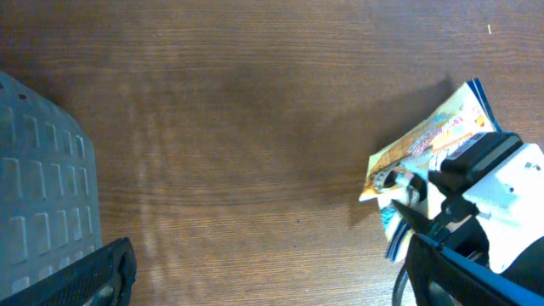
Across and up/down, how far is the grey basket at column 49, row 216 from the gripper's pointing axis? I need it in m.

Left 0.174 m, down 0.066 m

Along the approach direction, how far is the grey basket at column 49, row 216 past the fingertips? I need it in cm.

9.9 cm

